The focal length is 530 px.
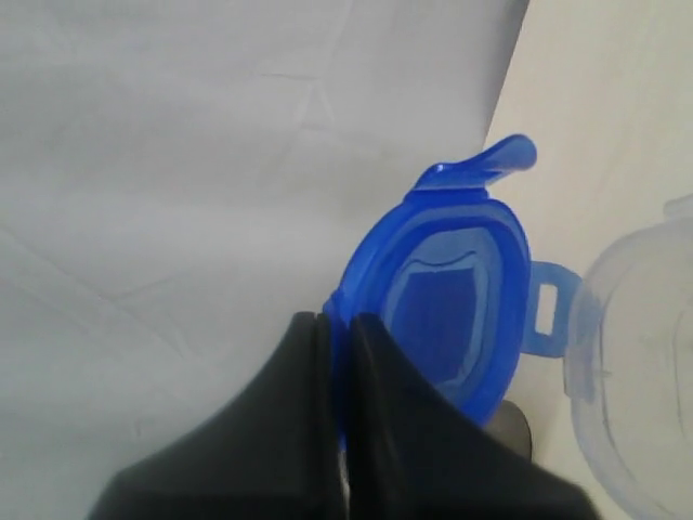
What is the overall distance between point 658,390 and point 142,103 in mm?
434

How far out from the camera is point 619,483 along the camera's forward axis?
1.085 feet

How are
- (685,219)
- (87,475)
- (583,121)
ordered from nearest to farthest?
(685,219) < (583,121) < (87,475)

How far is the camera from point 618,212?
368mm

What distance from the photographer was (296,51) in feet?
1.582

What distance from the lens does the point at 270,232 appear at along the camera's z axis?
19.83 inches

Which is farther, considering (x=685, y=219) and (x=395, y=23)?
(x=395, y=23)

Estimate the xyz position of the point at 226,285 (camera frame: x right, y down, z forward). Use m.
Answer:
(-0.110, 0.047, 0.502)

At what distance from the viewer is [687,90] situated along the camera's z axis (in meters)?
0.335

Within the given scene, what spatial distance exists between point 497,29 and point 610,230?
10.09 inches

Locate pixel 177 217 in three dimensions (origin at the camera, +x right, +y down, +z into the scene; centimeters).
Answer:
(-15.0, -1.7, 47.9)

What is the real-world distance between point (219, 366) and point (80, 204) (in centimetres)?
19.3

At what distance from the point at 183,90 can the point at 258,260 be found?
0.542 feet

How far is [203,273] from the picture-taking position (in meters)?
0.494

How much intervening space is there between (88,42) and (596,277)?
43.3 cm

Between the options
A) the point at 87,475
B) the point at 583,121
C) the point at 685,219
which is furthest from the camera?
the point at 87,475

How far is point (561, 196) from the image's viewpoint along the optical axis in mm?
424

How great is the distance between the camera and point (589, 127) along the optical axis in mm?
409

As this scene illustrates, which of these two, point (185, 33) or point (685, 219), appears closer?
point (685, 219)

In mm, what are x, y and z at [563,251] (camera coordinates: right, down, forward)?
(168, 12, 411)

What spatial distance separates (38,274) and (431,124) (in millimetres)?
381

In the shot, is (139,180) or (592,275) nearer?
(592,275)

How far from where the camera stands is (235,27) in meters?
0.466
